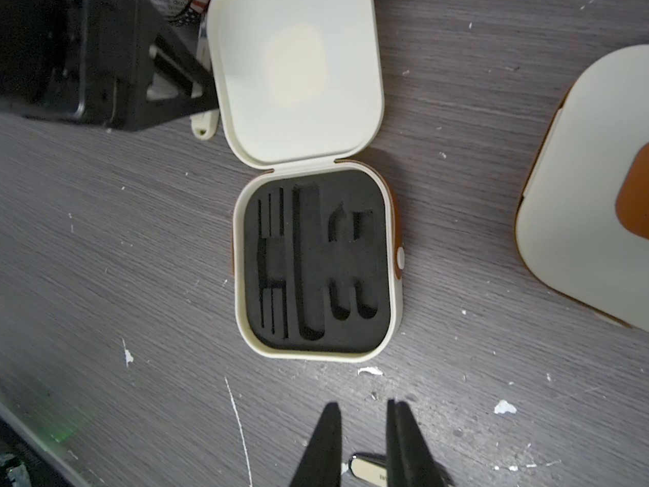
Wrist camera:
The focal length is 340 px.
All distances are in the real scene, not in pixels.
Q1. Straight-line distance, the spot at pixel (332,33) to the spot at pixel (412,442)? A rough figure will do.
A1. That's roughly 7 inches.

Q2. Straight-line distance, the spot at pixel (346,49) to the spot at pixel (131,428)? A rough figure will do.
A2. That's roughly 12 inches.

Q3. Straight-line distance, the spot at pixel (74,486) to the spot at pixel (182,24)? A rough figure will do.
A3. That's roughly 14 inches.

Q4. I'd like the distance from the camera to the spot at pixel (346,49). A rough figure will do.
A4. Approximately 7 inches.

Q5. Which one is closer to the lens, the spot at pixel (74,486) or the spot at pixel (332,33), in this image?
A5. The spot at pixel (332,33), I think.

